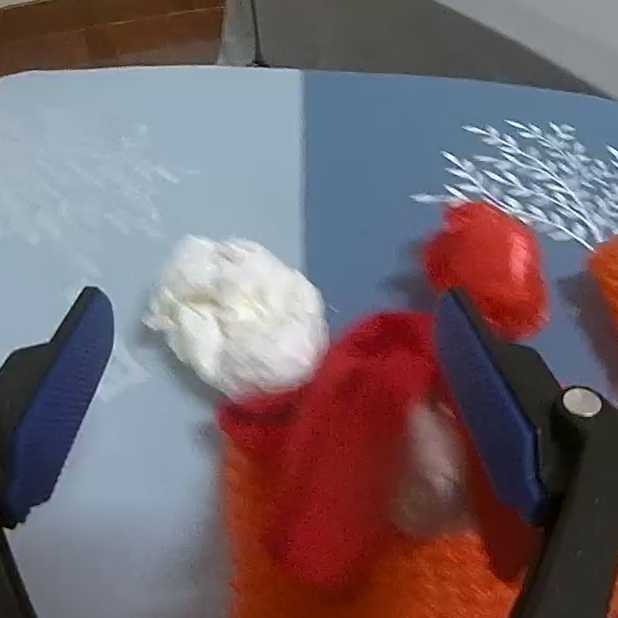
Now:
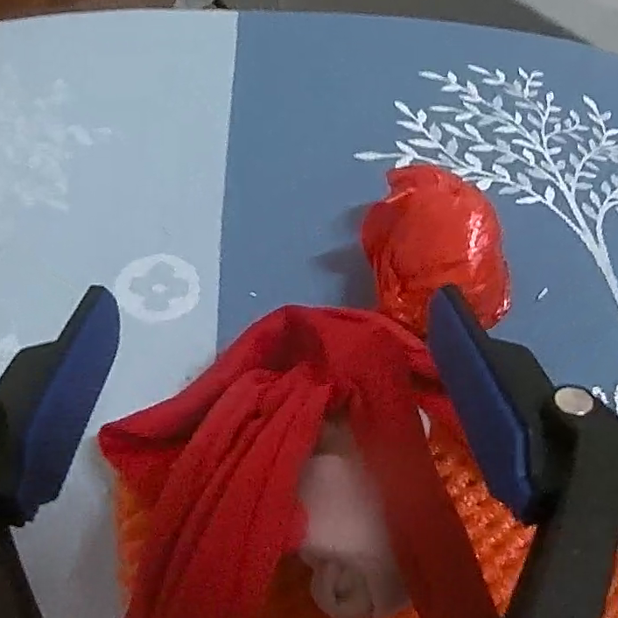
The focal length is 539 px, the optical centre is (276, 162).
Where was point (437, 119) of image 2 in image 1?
[480, 167]
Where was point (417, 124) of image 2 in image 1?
[464, 171]
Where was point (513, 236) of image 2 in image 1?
[548, 265]
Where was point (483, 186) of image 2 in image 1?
[525, 222]
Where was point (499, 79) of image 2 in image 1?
[534, 132]
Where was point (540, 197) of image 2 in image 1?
[572, 233]
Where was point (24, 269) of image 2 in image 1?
[125, 286]
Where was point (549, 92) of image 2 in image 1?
[578, 143]
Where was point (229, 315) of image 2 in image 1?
hidden
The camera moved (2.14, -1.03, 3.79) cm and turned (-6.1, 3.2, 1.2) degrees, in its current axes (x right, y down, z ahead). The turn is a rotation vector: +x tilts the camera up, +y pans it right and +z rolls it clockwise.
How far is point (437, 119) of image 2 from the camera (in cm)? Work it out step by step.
In image 1: (480, 167)
Lens distortion: too large to triangulate
Depth ≈ 29.2 cm
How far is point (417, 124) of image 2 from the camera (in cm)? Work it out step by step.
In image 1: (464, 171)
Lens distortion: too large to triangulate
Depth ≈ 28.6 cm
